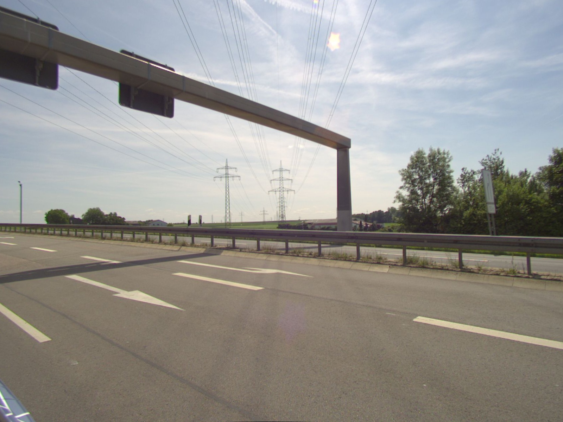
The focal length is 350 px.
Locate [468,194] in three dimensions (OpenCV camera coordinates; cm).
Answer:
(1800, -154, 3441)

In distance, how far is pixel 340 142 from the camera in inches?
853

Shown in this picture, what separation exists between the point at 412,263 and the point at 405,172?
32011 mm

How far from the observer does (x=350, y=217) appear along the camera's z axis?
22.2 meters

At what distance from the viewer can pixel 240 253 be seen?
12.0m

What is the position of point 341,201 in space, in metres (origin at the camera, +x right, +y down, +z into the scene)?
(3.84, -0.58, 22.49)

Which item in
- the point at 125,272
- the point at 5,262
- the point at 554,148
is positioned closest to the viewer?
the point at 125,272

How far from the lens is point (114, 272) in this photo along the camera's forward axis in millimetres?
9325

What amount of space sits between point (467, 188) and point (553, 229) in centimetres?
754

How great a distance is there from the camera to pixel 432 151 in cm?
3829

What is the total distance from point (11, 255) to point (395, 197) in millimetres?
34237

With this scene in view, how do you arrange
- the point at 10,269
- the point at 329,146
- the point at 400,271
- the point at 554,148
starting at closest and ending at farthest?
1. the point at 400,271
2. the point at 10,269
3. the point at 329,146
4. the point at 554,148

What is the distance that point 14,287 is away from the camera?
719 cm

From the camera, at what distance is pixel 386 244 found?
916 cm

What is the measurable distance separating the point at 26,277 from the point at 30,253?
24.5 feet

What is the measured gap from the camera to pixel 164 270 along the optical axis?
30.9 ft

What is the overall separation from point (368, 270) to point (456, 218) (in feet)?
97.1

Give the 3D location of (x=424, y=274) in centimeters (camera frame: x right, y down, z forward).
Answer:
(322, 138, 799)

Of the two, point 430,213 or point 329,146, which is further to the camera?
point 430,213

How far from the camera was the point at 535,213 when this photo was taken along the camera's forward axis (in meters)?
30.7

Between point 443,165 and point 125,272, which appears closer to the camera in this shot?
point 125,272

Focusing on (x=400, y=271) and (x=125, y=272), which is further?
(x=125, y=272)

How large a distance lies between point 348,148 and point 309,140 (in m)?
3.19
